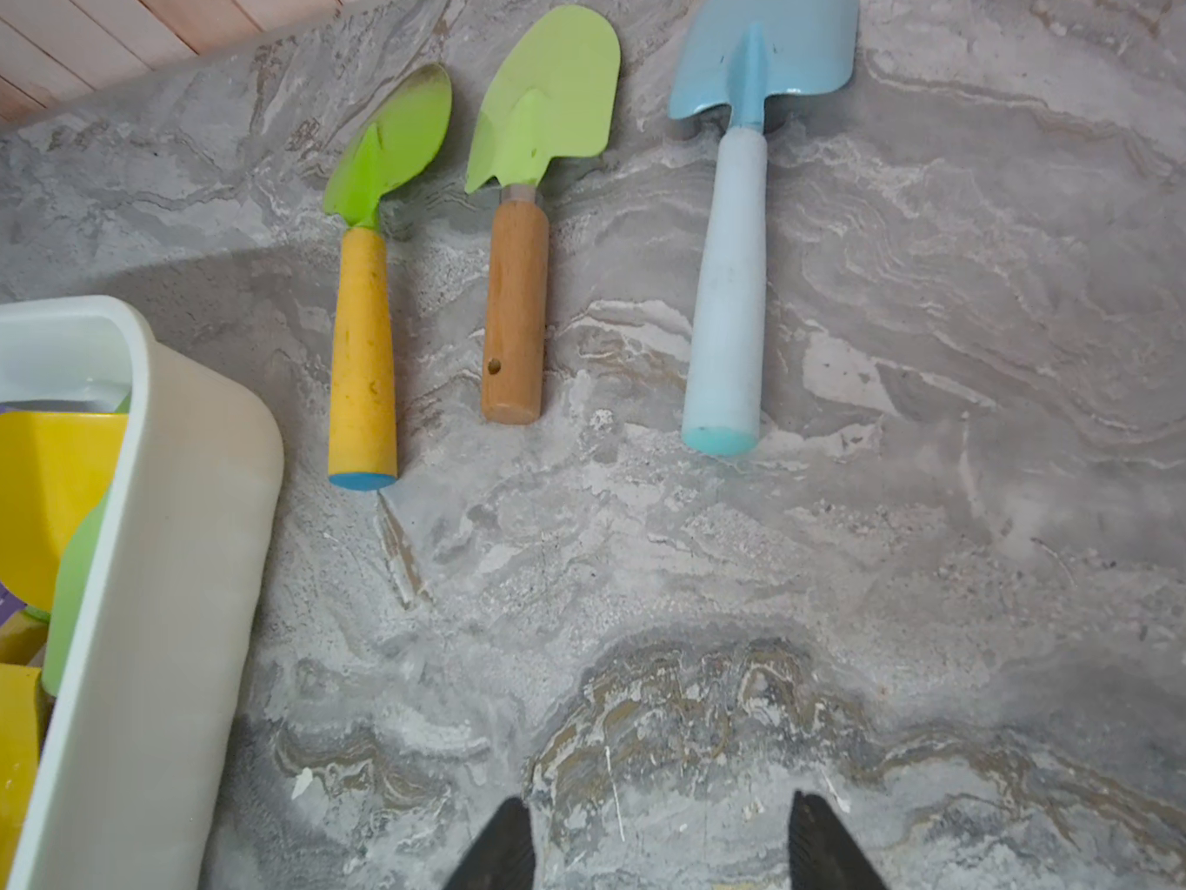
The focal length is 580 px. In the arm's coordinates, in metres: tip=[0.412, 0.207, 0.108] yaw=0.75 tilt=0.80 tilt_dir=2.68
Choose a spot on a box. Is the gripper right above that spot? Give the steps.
Box: pixel (136, 617)
Going straight down, the gripper lands at: (772, 758)
Offset right in the picture ≈ -0.203 m
Offset up in the picture ≈ 0.040 m
Picture right, in the arm's axes = (cos(yaw), sin(yaw)) = (cos(0.75), sin(0.75)) = (0.732, 0.682)
Picture up, in the arm's axes = (-sin(yaw), cos(yaw)) = (-0.682, 0.732)
Move = offset right × picture right + offset up × picture up = -0.203 × (0.732, 0.682) + 0.040 × (-0.682, 0.732) = (-0.176, -0.109) m
Target = tip + move = (0.412, 0.207) + (-0.176, -0.109) = (0.236, 0.098) m
Distance to move = √((-0.176)² + (-0.109)²) = 0.207 m
Lined up (within 0.02 m)? 0.207 ≥ 0.02, so no
